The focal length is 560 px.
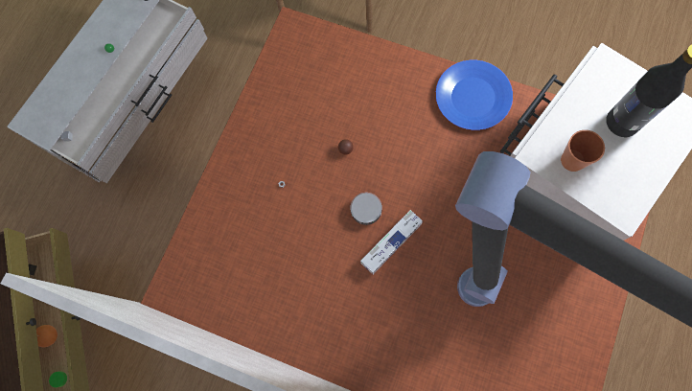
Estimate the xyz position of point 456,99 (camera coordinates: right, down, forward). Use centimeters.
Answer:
(31.9, -27.6, 161.5)

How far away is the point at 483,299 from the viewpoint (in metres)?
1.339

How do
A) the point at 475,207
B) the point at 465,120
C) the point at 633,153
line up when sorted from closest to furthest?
the point at 475,207, the point at 633,153, the point at 465,120

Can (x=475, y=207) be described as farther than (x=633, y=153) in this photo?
No

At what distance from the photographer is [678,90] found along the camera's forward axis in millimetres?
1049

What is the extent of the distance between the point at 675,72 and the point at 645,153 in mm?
261

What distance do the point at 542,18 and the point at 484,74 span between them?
128.6 centimetres

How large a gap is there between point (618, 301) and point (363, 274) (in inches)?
26.06

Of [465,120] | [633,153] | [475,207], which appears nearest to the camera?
[475,207]

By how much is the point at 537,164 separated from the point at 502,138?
1.158 ft

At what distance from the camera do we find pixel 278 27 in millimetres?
1716

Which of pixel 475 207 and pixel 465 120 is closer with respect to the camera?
pixel 475 207

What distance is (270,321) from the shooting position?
1.475 metres

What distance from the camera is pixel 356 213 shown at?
4.942 feet

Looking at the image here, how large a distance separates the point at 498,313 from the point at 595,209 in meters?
0.395

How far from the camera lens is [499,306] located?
1.453 meters

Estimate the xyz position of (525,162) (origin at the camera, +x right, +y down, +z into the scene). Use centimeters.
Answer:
(39.8, -7.3, 124.0)

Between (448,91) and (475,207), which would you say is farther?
(448,91)

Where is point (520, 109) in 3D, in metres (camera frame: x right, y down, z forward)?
(0.499, -0.244, 1.599)

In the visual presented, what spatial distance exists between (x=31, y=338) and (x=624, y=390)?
2234mm

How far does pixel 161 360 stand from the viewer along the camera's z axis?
7.683 ft

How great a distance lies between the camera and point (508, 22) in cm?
268.7

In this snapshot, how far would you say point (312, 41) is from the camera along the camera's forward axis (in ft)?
5.563
